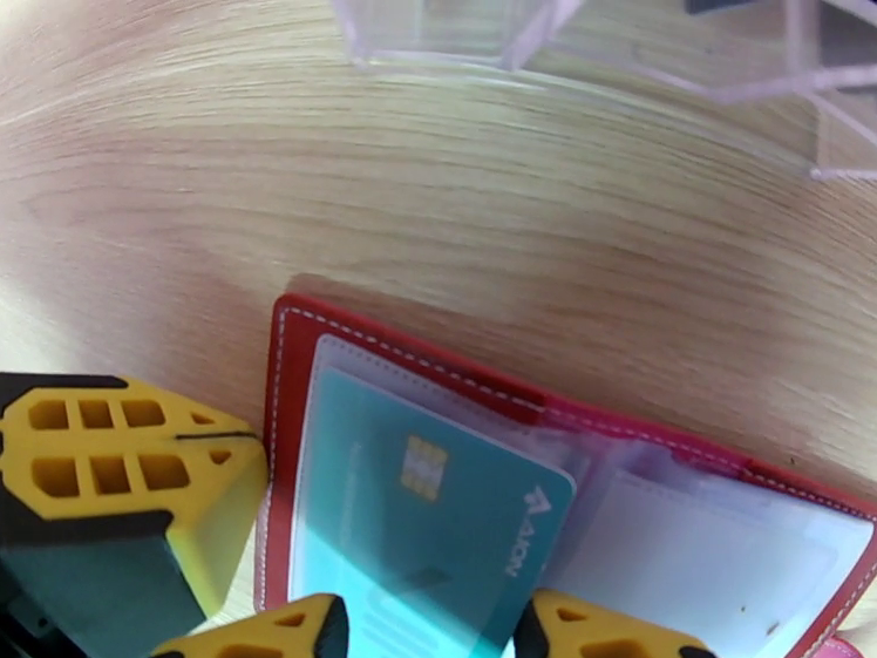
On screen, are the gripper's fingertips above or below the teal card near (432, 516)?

below

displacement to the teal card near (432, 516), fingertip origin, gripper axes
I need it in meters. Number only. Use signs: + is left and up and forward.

+0.001, +0.018, +0.010

